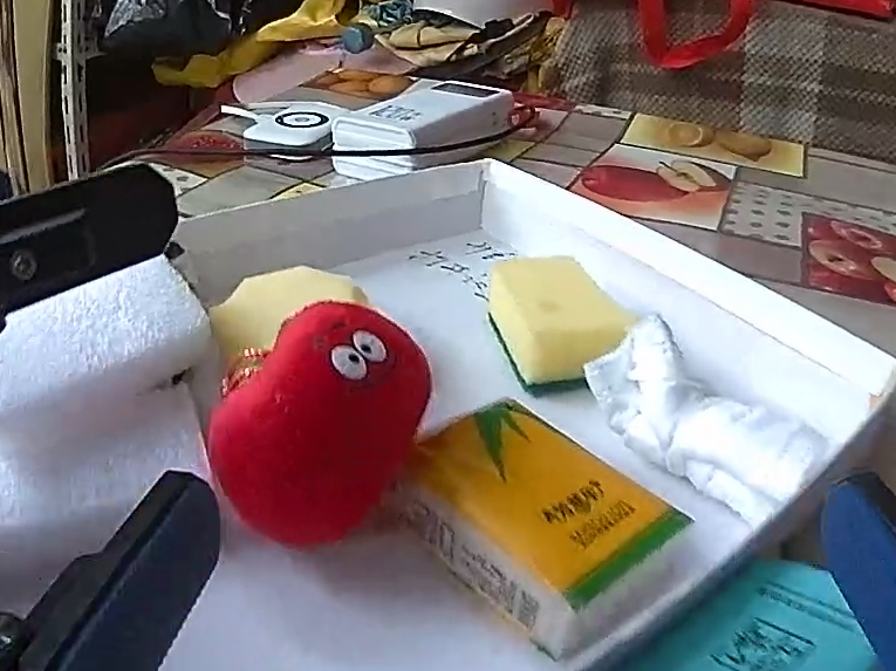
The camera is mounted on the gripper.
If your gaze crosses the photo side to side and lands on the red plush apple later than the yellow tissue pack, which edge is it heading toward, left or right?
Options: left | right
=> left
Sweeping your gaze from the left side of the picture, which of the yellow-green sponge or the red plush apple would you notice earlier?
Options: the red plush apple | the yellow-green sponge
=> the red plush apple
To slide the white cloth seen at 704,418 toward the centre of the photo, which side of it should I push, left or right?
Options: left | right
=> right
